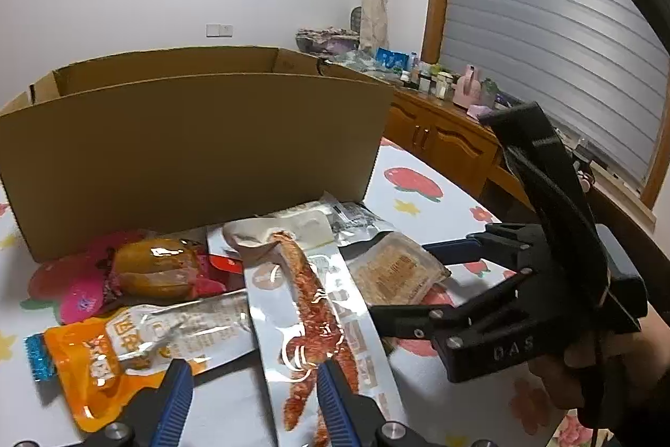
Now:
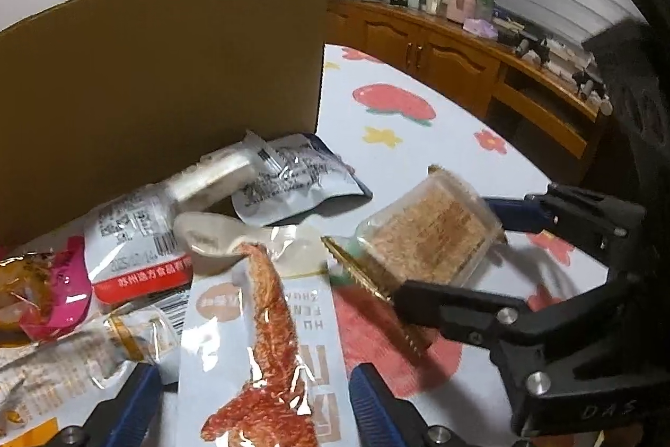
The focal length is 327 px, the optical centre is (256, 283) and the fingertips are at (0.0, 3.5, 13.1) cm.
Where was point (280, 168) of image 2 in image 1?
[349, 219]
